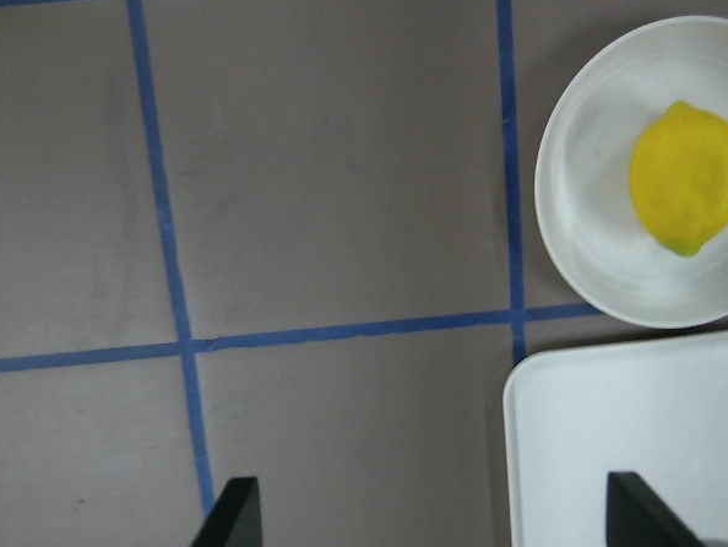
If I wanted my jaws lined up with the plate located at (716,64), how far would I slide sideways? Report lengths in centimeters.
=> 20.5cm to the right.
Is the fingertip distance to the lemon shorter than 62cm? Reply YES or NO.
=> YES.
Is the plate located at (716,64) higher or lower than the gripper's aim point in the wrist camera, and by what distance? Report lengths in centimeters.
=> 17.7cm up.
